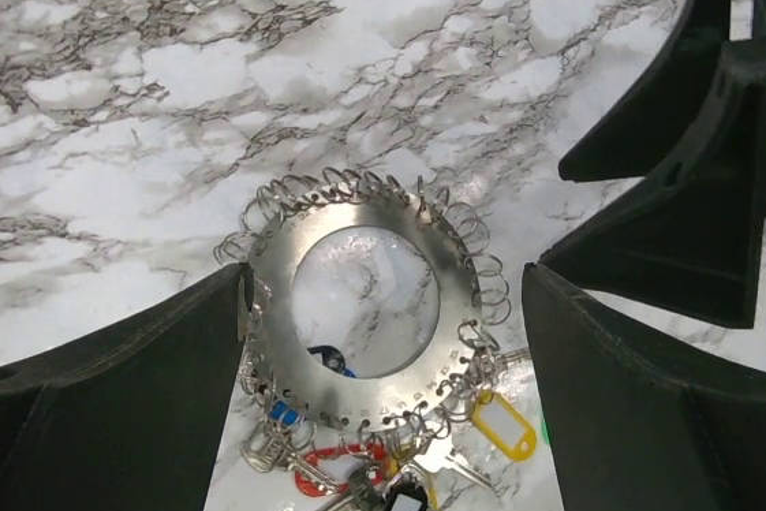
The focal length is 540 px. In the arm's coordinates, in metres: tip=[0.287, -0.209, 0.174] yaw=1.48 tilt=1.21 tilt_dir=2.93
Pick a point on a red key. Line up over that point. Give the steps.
Red key: at (374, 448)
Spot straight below the gripper: (311, 329)
Offset right in the picture ≈ 0.037 m
Offset up in the picture ≈ -0.061 m
Picture right, in the arm's axes = (cos(yaw), sin(yaw)) = (cos(1.48), sin(1.48)) = (0.091, 0.996)
Picture up, in the arm's axes = (-sin(yaw), cos(yaw)) = (-0.996, 0.091)
Move = offset right × picture right + offset up × picture up = 0.037 × (0.091, 0.996) + (-0.061) × (-0.996, 0.091) = (0.064, 0.031) m
New position = tip + move = (0.287, -0.209) + (0.064, 0.031) = (0.351, -0.178) m
Length of the move = √(0.064² + 0.031²) = 0.071 m
Lined up before the move (within 0.02 m)? 0.071 ≥ 0.02, so no
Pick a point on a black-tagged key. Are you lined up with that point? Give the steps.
Black-tagged key: at (408, 504)
Spot straight below the gripper: (311, 329)
Offset right in the picture ≈ 0.054 m
Offset up in the picture ≈ -0.088 m
Picture right, in the arm's axes = (cos(yaw), sin(yaw)) = (cos(1.48), sin(1.48)) = (0.091, 0.996)
Picture up, in the arm's axes = (-sin(yaw), cos(yaw)) = (-0.996, 0.091)
Move = offset right × picture right + offset up × picture up = 0.054 × (0.091, 0.996) + (-0.088) × (-0.996, 0.091) = (0.093, 0.046) m
New position = tip + move = (0.287, -0.209) + (0.093, 0.046) = (0.380, -0.163) m
Length of the move = √(0.093² + 0.046²) = 0.104 m
Lined up (within 0.02 m)? 0.104 ≥ 0.02, so no
